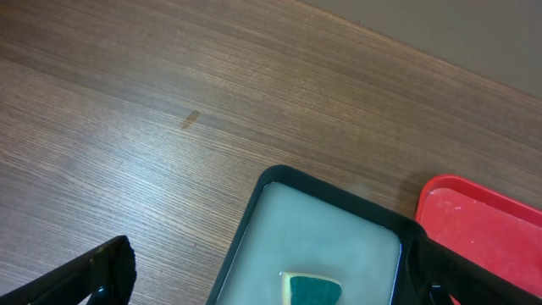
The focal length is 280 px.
Lateral offset, tool tip to the red tray seen at (475, 220)? (in m) Tell me briefly.
Maybe 0.25 meters right.
fingertips to the red tray seen at (475, 220), forward component along the tool axis only? (in m) Tell me briefly.
The red tray seen at (475, 220): 0.19 meters.
